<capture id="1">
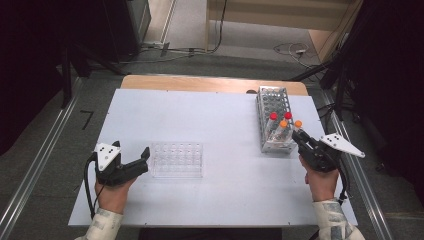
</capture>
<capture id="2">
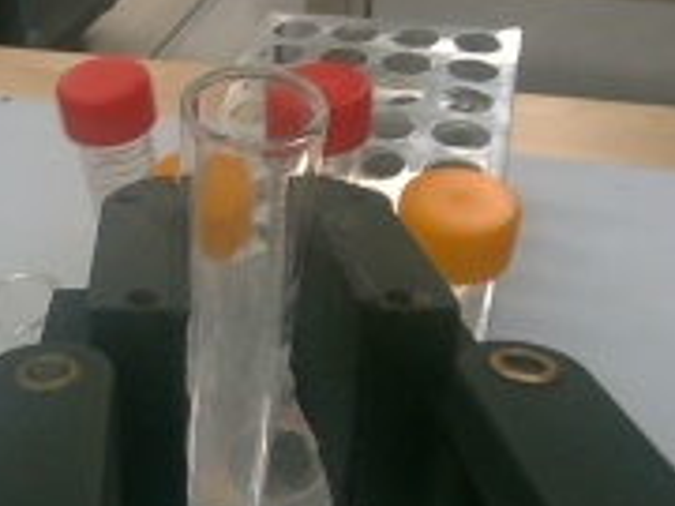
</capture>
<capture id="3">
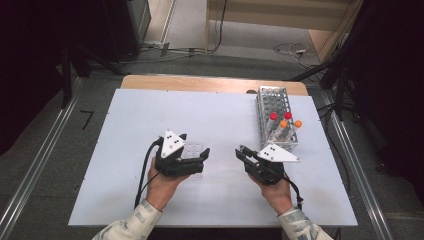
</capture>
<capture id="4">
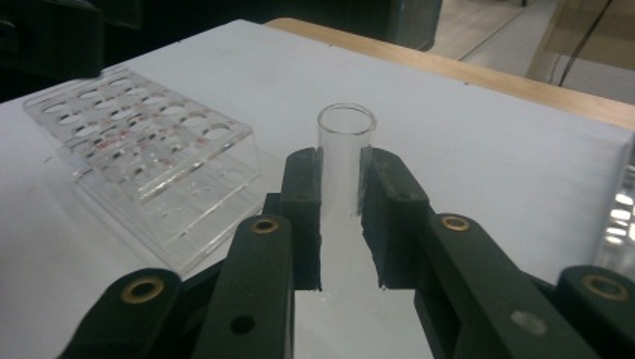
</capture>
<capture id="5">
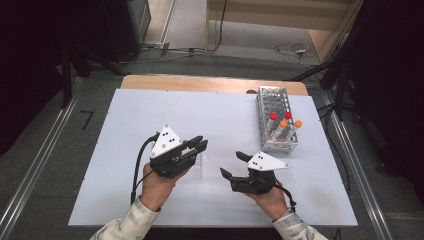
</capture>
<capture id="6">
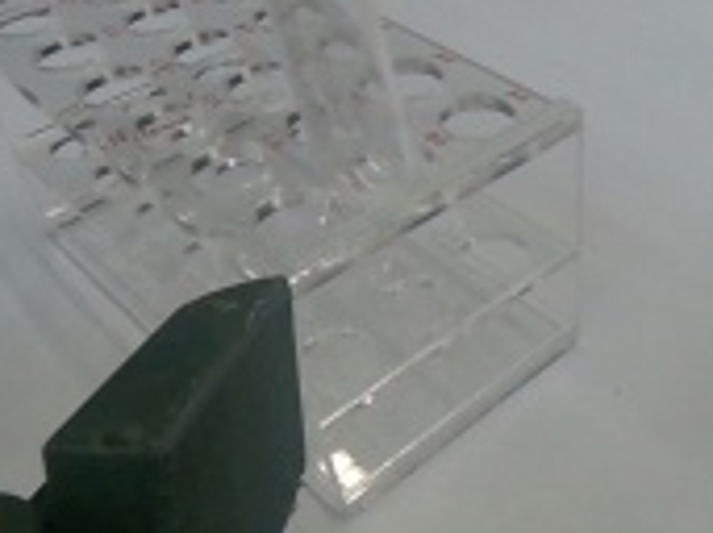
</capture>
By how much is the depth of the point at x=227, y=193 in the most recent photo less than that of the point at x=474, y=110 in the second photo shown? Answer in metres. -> 0.099 m
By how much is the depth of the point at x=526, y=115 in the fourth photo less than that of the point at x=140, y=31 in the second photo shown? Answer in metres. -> 1.782 m
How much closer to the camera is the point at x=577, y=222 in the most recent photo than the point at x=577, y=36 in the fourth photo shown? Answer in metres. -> 0.889 m
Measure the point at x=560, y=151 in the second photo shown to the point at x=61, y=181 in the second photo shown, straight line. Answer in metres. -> 0.256 m
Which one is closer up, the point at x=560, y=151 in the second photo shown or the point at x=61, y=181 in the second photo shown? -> the point at x=61, y=181 in the second photo shown
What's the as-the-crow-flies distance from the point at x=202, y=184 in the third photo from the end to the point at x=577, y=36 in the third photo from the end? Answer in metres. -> 1.467 m
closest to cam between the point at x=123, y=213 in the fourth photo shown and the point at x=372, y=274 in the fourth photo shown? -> the point at x=372, y=274 in the fourth photo shown
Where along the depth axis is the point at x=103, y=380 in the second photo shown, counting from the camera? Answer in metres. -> 0.068 m
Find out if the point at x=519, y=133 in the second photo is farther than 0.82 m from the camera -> no
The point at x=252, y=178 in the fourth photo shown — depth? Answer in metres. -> 0.226 m
